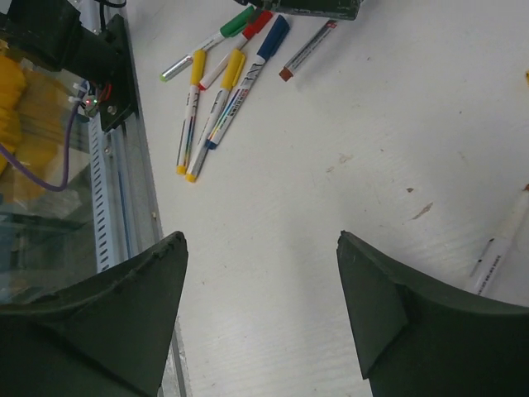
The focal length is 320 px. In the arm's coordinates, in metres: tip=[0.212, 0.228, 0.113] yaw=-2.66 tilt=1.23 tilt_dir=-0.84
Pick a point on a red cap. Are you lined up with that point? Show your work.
Red cap: pixel (254, 28)
Going straight down, the gripper lands at: (340, 256)
Offset right in the image ≈ -0.071 m
Offset up in the image ≈ 0.227 m
Image right, in the arm's axes = (cos(yaw), sin(yaw)) = (cos(-2.66), sin(-2.66)) = (-0.886, -0.463)
Image up, in the arm's axes = (-sin(yaw), cos(yaw)) = (0.463, -0.886)
Move = offset right × image right + offset up × image up = -0.071 × (-0.886, -0.463) + 0.227 × (0.463, -0.886) = (0.168, -0.168) m
Target = tip + move = (0.212, 0.228) + (0.168, -0.168) = (0.380, 0.060) m
Distance to move = √(0.168² + (-0.168)²) = 0.238 m
Lined up (within 0.02 m)? 0.238 ≥ 0.02, so no
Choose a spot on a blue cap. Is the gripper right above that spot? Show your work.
Blue cap: pixel (279, 29)
Going straight down, the gripper lands at: (340, 256)
Offset right in the image ≈ -0.041 m
Offset up in the image ≈ 0.209 m
Image right, in the arm's axes = (cos(yaw), sin(yaw)) = (cos(-2.66), sin(-2.66)) = (-0.886, -0.463)
Image up, in the arm's axes = (-sin(yaw), cos(yaw)) = (0.463, -0.886)
Move = offset right × image right + offset up × image up = -0.041 × (-0.886, -0.463) + 0.209 × (0.463, -0.886) = (0.133, -0.166) m
Target = tip + move = (0.212, 0.228) + (0.133, -0.166) = (0.345, 0.062) m
Distance to move = √(0.133² + (-0.166)²) = 0.213 m
Lined up (within 0.02 m)? 0.213 ≥ 0.02, so no
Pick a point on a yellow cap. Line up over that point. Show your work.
Yellow cap: pixel (237, 58)
Going straight down, the gripper lands at: (340, 256)
Offset right in the image ≈ -0.091 m
Offset up in the image ≈ 0.200 m
Image right, in the arm's axes = (cos(yaw), sin(yaw)) = (cos(-2.66), sin(-2.66)) = (-0.886, -0.463)
Image up, in the arm's axes = (-sin(yaw), cos(yaw)) = (0.463, -0.886)
Move = offset right × image right + offset up × image up = -0.091 × (-0.886, -0.463) + 0.200 × (0.463, -0.886) = (0.173, -0.135) m
Target = tip + move = (0.212, 0.228) + (0.173, -0.135) = (0.385, 0.093) m
Distance to move = √(0.173² + (-0.135)²) = 0.219 m
Lined up before moving (within 0.02 m)? 0.219 ≥ 0.02, so no
